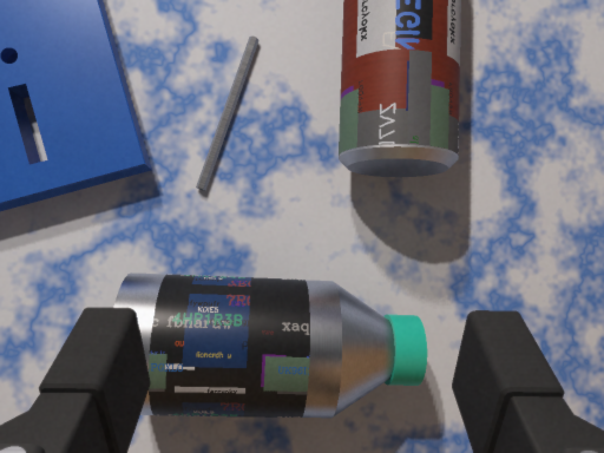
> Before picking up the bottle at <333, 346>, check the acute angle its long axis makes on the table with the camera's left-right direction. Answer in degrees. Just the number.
3
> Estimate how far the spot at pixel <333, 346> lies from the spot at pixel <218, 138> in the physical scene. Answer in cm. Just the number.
11
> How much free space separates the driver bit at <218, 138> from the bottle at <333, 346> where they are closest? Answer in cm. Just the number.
4
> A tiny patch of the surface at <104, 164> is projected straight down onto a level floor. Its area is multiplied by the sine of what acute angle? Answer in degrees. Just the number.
90
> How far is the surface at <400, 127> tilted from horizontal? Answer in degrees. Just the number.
14
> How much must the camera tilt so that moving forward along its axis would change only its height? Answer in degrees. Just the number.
7
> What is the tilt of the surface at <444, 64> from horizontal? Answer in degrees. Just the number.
28
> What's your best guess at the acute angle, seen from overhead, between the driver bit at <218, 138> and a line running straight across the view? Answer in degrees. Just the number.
72
